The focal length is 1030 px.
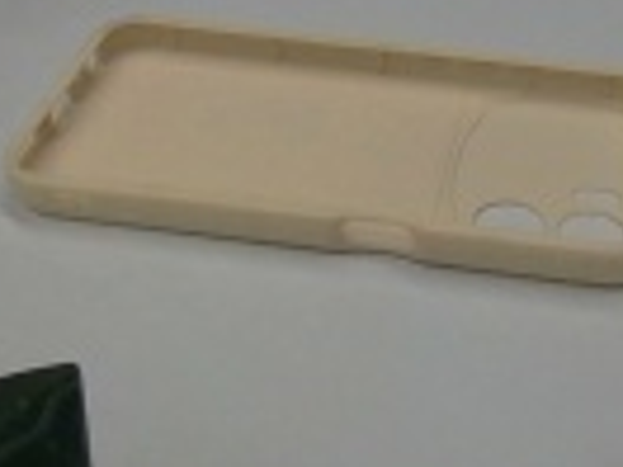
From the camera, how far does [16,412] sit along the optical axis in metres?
0.075

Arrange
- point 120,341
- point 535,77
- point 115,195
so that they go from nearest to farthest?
point 120,341, point 115,195, point 535,77

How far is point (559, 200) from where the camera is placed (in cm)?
26.4

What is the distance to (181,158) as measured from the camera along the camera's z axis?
11.30 inches

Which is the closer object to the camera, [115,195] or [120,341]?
[120,341]

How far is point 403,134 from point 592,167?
0.053 metres

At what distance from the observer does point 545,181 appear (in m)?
0.270

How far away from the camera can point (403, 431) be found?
21.1 centimetres

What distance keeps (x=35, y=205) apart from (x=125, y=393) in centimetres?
6.7

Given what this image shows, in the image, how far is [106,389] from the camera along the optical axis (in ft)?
0.745

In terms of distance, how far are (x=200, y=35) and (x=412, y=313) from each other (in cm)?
12.6

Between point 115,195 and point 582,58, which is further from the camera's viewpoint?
point 582,58

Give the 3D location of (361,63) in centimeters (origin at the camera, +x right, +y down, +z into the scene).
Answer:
(1.6, -4.9, 30.9)

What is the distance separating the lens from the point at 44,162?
0.288 metres

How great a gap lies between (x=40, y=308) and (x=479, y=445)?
107 millimetres

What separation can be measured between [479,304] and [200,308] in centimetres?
6.5

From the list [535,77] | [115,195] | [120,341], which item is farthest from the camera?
[535,77]

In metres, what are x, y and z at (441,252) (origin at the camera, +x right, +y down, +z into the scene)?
(0.032, 0.005, 0.246)

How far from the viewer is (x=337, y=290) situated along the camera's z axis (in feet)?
0.803

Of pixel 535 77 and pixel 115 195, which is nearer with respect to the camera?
pixel 115 195

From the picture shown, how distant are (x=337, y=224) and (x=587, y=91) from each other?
0.092 m

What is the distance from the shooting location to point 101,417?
8.71 inches

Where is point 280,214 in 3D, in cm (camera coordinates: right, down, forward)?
(-0.6, -0.4, 25.3)
